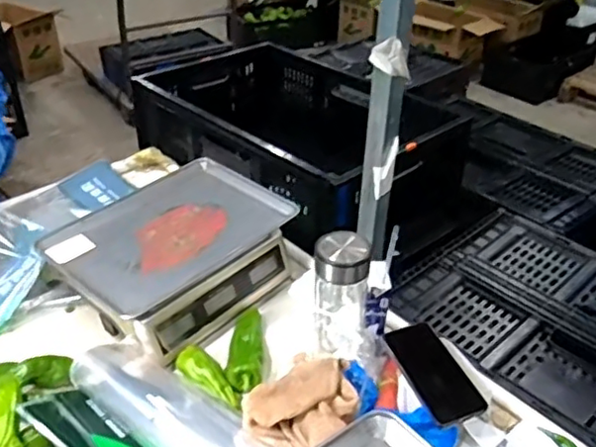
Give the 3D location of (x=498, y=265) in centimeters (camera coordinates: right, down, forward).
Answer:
(34.2, 7.2, 107.0)

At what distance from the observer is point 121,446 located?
2.381ft

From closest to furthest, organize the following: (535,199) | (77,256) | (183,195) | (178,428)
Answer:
(178,428), (77,256), (183,195), (535,199)

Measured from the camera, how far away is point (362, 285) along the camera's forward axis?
0.804m

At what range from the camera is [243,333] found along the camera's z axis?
34.01 inches

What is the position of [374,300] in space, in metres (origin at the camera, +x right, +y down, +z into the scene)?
(0.101, 0.101, 0.823)

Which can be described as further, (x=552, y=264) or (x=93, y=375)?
(x=552, y=264)

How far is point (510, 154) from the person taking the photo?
4.661ft

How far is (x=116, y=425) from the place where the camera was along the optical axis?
74.7 cm

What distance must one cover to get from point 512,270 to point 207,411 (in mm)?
588

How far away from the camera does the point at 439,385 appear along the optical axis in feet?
2.459

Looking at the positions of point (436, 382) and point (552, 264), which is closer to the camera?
point (436, 382)

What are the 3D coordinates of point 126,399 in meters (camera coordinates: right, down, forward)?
(-0.205, 0.209, 0.748)

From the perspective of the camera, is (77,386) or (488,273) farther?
(488,273)

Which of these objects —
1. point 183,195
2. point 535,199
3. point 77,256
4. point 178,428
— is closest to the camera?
point 178,428

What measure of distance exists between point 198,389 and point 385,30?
19.54 inches

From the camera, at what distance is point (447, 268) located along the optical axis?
1.052 meters

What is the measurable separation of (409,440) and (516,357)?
339 mm

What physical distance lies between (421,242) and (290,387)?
531 millimetres

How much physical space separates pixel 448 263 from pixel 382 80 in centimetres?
39.8

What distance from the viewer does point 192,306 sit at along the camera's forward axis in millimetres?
869

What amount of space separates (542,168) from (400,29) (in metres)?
0.771

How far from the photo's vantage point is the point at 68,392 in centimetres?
77.4
